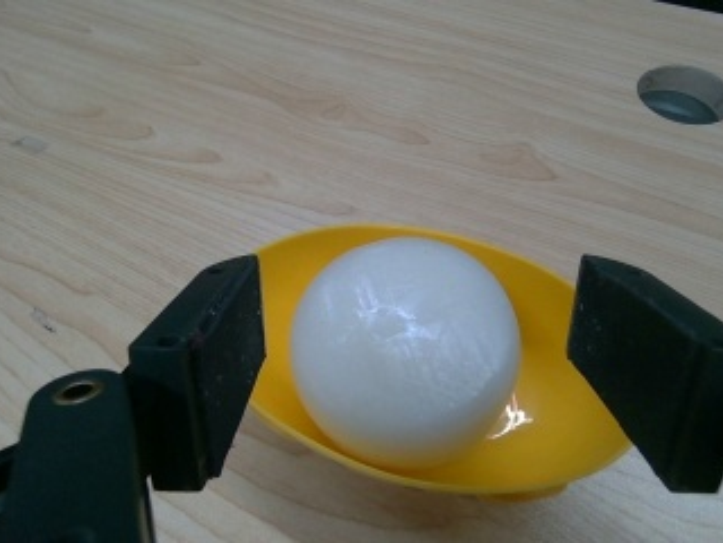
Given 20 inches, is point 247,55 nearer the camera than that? Yes
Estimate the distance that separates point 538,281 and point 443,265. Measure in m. 0.033 metres
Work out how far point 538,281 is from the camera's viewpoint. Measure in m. 0.151 metres
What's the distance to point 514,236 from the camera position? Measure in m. 0.223 metres
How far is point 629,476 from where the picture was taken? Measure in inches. 6.5 inches
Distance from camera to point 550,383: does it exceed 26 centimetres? No
